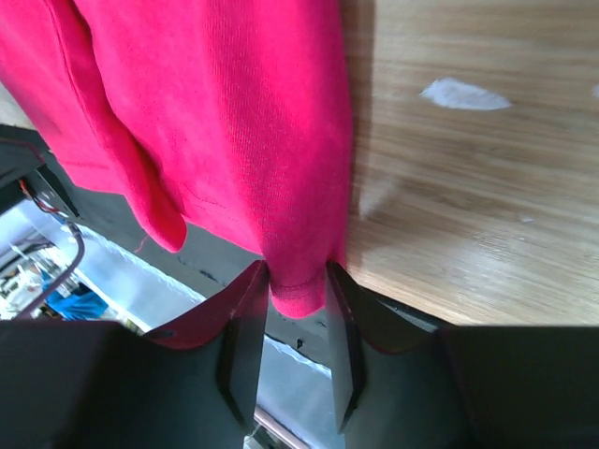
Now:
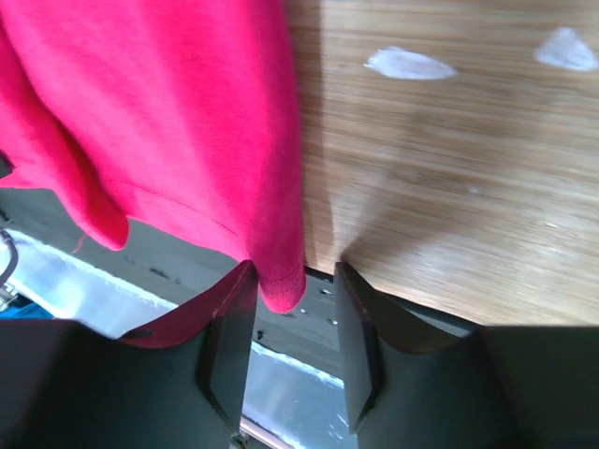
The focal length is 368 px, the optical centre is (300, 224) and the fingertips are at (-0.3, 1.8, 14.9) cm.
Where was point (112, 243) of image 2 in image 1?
[170, 246]
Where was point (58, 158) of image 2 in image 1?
[129, 166]
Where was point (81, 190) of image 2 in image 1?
[147, 195]
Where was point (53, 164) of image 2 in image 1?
[124, 171]
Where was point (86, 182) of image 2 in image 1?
[150, 188]
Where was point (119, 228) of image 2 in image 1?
[177, 232]
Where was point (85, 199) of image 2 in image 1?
[149, 204]
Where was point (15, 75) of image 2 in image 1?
[97, 89]
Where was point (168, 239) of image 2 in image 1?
[220, 244]
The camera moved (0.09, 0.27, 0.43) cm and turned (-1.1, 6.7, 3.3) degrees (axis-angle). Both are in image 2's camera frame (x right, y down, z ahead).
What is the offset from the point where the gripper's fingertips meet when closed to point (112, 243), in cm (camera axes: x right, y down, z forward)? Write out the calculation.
In image 1: (170, 246)
Lens distortion: small
Corrected for the turn = (170, 246) rotated by (1.1, -6.7, -3.3) degrees = (121, 249)
Shift in x = 121 - 112 = 9 px, too small to triangulate
Estimated depth: about 17.6 cm
Right of the camera = (x - centre x) * depth / focal length = (112 - 300) * 17.6 / 368 = -9.0 cm
Down from the camera = (y - centre y) * depth / focal length = (243 - 224) * 17.6 / 368 = 0.9 cm
From the fingertips = (right, down, depth) - fingertips = (-9.0, 0.9, 17.6) - (-0.3, 1.8, 14.9) = (-8.7, -0.9, 2.7) cm
Between the fingers? no
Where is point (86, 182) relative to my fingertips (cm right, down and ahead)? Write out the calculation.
In image 1: (150, 188)
Lens distortion: small
Corrected for the turn = (150, 188) rotated by (1.1, -6.7, -3.3) degrees = (95, 189)
Shift in x = 95 - 86 = 9 px, too small to triangulate
Estimated depth: about 16.2 cm
Right of the camera: about -9.6 cm
Down from the camera: about -1.8 cm
From the fingertips = (right, down, depth) - fingertips = (-9.6, -1.8, 16.2) - (-0.3, 1.8, 14.9) = (-9.3, -3.6, 1.3) cm
Between the fingers? no
